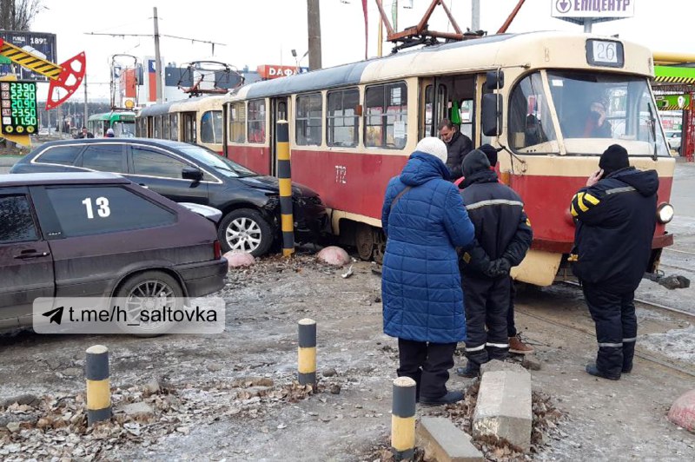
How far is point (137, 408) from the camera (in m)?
4.801
